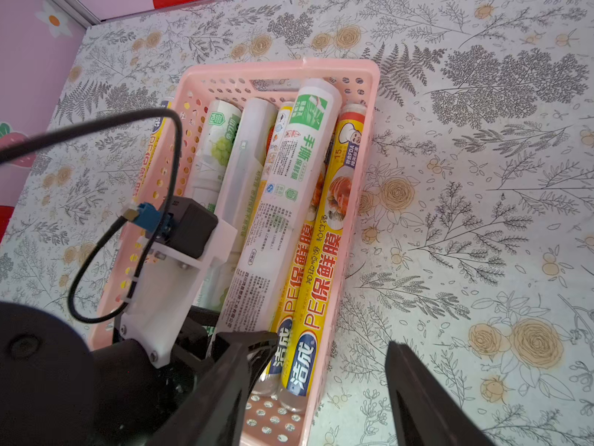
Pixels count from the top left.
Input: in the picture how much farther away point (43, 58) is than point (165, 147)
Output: 10.0 in
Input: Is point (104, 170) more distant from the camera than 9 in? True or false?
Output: true
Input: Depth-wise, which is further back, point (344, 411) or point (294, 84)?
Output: point (294, 84)
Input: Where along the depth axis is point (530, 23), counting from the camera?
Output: 11.0 in
